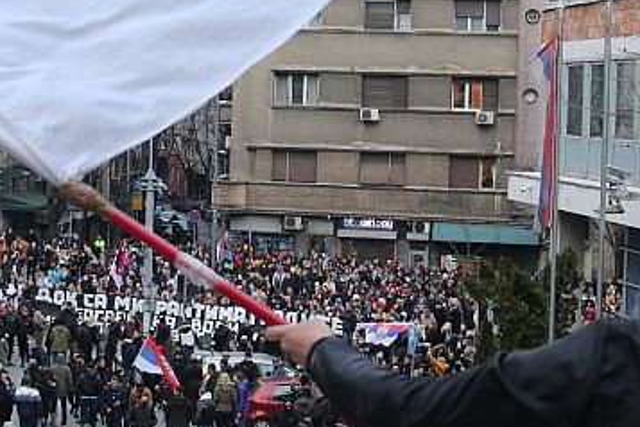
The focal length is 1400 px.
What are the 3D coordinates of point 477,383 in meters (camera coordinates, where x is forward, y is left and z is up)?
(2.27, -0.25, -0.27)

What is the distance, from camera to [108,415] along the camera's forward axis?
78.6 ft

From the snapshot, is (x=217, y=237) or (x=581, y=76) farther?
(x=217, y=237)

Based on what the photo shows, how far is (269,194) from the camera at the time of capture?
168ft

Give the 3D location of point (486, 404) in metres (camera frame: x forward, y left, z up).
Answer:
(2.25, -0.26, -0.30)

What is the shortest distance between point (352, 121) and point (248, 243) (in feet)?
19.0

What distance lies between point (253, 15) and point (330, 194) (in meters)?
47.7

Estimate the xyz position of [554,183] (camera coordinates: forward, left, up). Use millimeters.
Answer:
(16703, -2771, 354)

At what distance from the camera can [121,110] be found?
2863mm

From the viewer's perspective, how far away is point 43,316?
3489cm

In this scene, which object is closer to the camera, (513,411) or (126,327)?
(513,411)

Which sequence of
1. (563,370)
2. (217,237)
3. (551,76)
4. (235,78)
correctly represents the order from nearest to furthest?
1. (563,370)
2. (235,78)
3. (551,76)
4. (217,237)

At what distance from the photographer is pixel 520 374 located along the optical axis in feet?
7.38

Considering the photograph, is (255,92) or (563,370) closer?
(563,370)

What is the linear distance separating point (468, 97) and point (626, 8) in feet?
83.4

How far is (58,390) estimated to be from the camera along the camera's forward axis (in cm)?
2500

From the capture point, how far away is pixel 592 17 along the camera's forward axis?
90.7ft

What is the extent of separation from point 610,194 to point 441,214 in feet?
86.4

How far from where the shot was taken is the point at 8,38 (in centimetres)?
287

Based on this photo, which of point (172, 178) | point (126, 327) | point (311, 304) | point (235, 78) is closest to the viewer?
point (235, 78)

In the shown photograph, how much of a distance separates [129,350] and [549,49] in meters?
13.2

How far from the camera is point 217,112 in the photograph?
5247cm

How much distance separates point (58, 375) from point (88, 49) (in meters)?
22.8
